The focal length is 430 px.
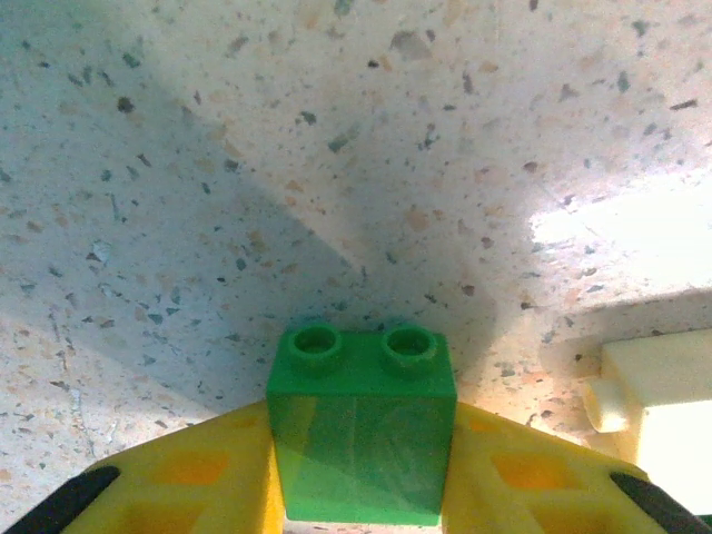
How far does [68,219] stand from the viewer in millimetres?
75

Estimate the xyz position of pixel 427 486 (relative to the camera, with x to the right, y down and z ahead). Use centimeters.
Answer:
(1.4, 4.2, 8.2)

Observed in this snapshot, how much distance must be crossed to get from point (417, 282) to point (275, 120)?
1.41 inches

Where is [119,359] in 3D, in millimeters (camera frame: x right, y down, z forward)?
(-50, 20, 91)

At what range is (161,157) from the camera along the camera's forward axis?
2.68 inches

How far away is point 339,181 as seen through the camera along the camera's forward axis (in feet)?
0.225

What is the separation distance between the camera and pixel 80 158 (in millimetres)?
69

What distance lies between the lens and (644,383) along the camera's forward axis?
7.1cm

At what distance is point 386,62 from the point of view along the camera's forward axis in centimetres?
5.9

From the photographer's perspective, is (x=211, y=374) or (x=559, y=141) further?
(x=211, y=374)

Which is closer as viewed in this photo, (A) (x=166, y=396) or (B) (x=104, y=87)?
(B) (x=104, y=87)

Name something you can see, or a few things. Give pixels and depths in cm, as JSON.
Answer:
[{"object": "green brick", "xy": [362, 445], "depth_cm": 7.7}]

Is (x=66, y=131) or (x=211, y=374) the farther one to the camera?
(x=211, y=374)

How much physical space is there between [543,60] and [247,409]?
0.076m

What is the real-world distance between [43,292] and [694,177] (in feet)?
0.376

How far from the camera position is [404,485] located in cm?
8.2

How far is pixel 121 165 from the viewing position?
0.069 meters

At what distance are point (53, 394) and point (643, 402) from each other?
0.390 feet
